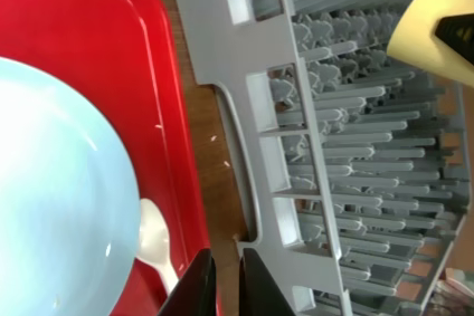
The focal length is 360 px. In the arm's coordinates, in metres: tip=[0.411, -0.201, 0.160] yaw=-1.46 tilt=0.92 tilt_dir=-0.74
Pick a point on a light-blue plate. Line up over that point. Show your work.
Light-blue plate: at (5, 188)
Going straight down, the gripper lands at: (29, 213)
Gap right in the image: about -0.013 m
Gap up in the image: about 0.015 m
Image right, in the arm's axes = (cos(yaw), sin(yaw)) = (cos(-1.46), sin(-1.46)) = (0.111, -0.994)
Image up, in the arm's axes = (-sin(yaw), cos(yaw)) = (0.994, 0.111)
Move = gap right * image right + gap up * image up = -0.013 * (0.111, -0.994) + 0.015 * (0.994, 0.111) = (0.013, 0.015) m
Target = tip + move = (0.411, -0.201) + (0.013, 0.015) = (0.424, -0.186) m
Length of the move = sqrt(0.013^2 + 0.015^2) = 0.01985 m
Already lined up (within 0.02 m)? 0.01985 < 0.02, so yes
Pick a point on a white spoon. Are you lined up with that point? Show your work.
White spoon: at (154, 239)
Going straight down, the gripper lands at: (29, 213)
Gap right in the image: about 0.084 m
Gap up in the image: about -0.023 m
Image right, in the arm's axes = (cos(yaw), sin(yaw)) = (cos(-1.46), sin(-1.46)) = (0.111, -0.994)
Image up, in the arm's axes = (-sin(yaw), cos(yaw)) = (0.994, 0.111)
Move = gap right * image right + gap up * image up = 0.084 * (0.111, -0.994) + (-0.023) * (0.994, 0.111) = (-0.014, -0.086) m
Target = tip + move = (0.411, -0.201) + (-0.014, -0.086) = (0.397, -0.287) m
Length of the move = sqrt((-0.014)^2 + (-0.086)^2) = 0.087 m
Lined up (within 0.02 m)? 0.087 >= 0.02, so no
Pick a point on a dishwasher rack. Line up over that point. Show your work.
Dishwasher rack: at (311, 113)
Going straight down, the gripper lands at: (29, 213)
Gap right in the image: about 0.154 m
Gap up in the image: about 0.068 m
Image right, in the arm's axes = (cos(yaw), sin(yaw)) = (cos(-1.46), sin(-1.46)) = (0.111, -0.994)
Image up, in the arm's axes = (-sin(yaw), cos(yaw)) = (0.994, 0.111)
Move = gap right * image right + gap up * image up = 0.154 * (0.111, -0.994) + 0.068 * (0.994, 0.111) = (0.085, -0.146) m
Target = tip + move = (0.411, -0.201) + (0.085, -0.146) = (0.496, -0.347) m
Length of the move = sqrt(0.085^2 + (-0.146)^2) = 0.169 m
Already lined up (within 0.02 m)? 0.169 >= 0.02, so no
